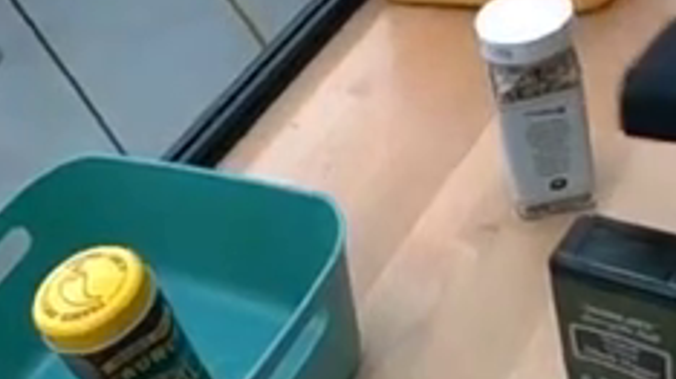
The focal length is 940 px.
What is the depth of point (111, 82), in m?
2.472
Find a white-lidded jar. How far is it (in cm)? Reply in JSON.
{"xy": [521, 24], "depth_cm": 42.5}
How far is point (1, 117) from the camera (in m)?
2.515
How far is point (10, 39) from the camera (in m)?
2.840
